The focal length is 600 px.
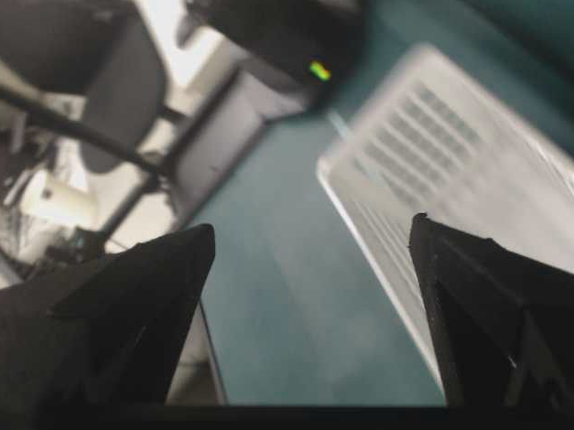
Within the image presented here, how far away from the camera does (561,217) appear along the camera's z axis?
0.437 meters

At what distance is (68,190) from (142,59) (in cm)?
128.5

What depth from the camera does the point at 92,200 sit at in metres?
2.871

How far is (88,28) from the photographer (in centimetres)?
187.5

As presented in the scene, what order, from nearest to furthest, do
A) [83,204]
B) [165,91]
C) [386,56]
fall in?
[386,56], [165,91], [83,204]

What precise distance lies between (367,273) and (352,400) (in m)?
0.114

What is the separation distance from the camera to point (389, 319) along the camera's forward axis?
0.511 metres

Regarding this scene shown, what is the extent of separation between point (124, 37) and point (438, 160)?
5.211ft

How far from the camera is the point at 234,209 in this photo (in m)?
0.730

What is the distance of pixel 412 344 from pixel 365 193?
13.0 cm

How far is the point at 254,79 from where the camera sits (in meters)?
0.763

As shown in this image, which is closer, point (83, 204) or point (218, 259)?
point (218, 259)

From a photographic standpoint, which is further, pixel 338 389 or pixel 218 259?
pixel 218 259

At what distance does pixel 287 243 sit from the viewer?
64.0 cm

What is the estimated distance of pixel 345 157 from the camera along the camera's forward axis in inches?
18.20

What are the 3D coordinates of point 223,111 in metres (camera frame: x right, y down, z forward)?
(-0.088, -0.144, 0.827)

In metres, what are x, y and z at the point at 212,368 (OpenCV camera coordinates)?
(-0.080, 0.166, 0.642)

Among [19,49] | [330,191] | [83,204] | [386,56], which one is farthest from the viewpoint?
[83,204]

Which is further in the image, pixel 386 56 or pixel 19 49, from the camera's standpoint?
pixel 19 49

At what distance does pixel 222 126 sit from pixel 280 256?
257mm

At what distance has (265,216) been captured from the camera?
2.237 feet

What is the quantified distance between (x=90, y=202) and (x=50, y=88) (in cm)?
101.5

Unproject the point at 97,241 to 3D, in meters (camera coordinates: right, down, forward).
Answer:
(-0.304, 0.042, 0.952)
